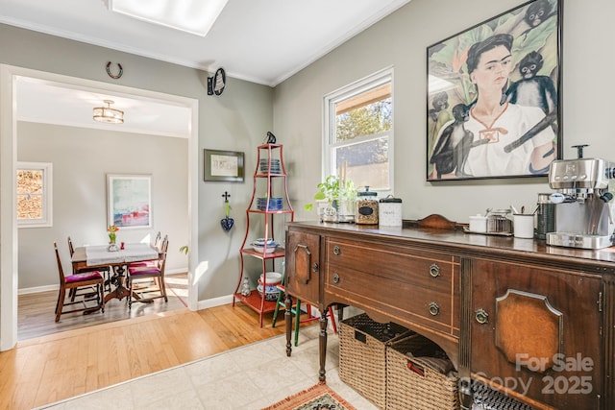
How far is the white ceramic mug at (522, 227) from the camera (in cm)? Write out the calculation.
Opposite edges: (523, 213), (523, 238)
Real size ≈ 11.6 cm
Size in pixels = 238 - 213 = 25 px
Focal length ≈ 300 px
Depth = focal length × real size / size in pixels = 300 × 11.6 / 25 = 139.2 cm
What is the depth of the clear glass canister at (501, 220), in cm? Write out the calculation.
Opposite edges: (486, 221), (512, 221)
Real size ≈ 12.9 cm
Size in pixels = 512 - 486 = 26 px
Depth = focal length × real size / size in pixels = 300 × 12.9 / 26 = 148.8 cm
